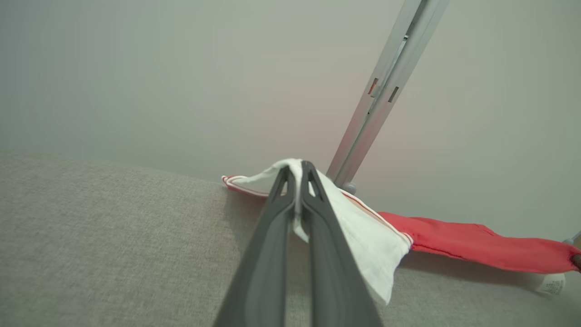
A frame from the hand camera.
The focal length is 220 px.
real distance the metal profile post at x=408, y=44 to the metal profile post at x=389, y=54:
4 cm
